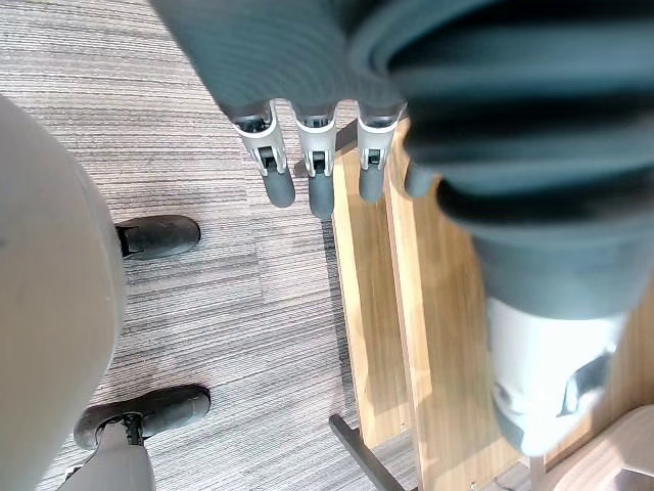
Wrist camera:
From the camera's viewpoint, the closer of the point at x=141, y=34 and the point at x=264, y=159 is the point at x=264, y=159.
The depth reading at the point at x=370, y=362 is 557 mm.
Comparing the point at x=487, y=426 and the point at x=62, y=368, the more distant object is the point at x=487, y=426.
